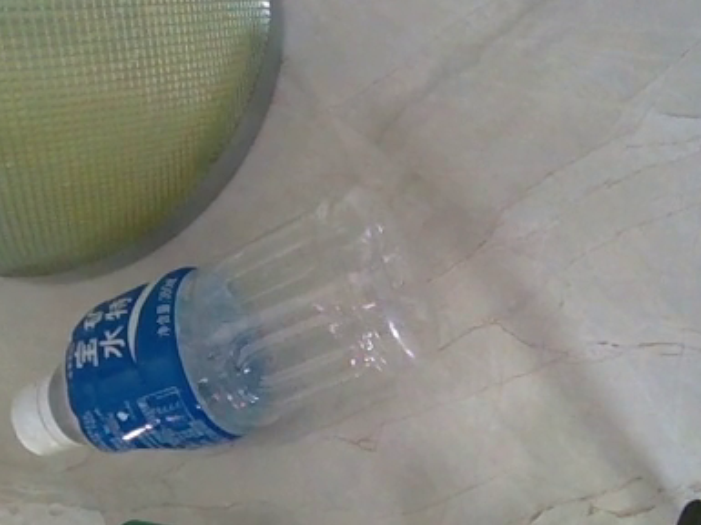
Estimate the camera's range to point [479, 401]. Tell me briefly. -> Estimated at 258 millimeters.
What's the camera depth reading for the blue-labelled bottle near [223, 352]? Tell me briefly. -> 241 millimeters.
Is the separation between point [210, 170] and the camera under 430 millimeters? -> Yes.
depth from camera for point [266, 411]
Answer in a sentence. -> It's roughly 259 millimeters from the lens.
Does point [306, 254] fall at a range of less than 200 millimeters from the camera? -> No.
